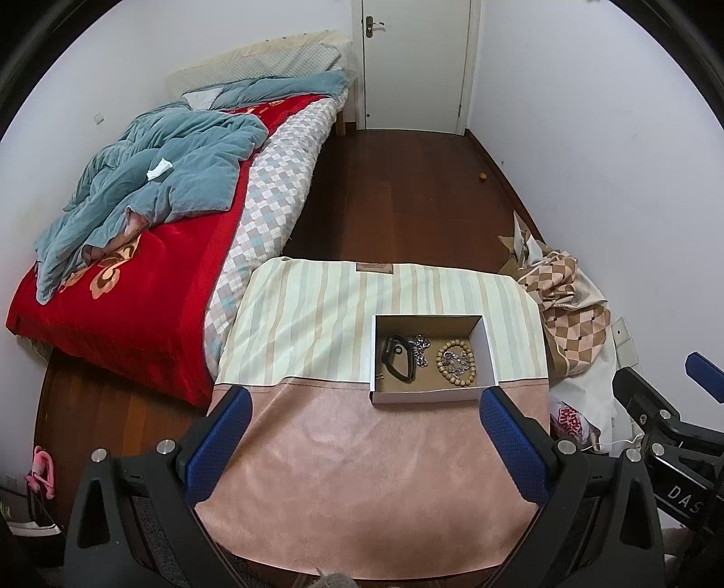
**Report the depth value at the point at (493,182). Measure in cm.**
Roughly 156.6cm

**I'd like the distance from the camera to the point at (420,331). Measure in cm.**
Roughly 45.1cm

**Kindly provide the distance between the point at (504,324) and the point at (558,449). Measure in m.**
Roughly 0.465m

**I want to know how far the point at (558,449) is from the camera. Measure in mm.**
Roughly 62mm

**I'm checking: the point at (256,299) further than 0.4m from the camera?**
Yes

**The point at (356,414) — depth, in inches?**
Roughly 15.7in

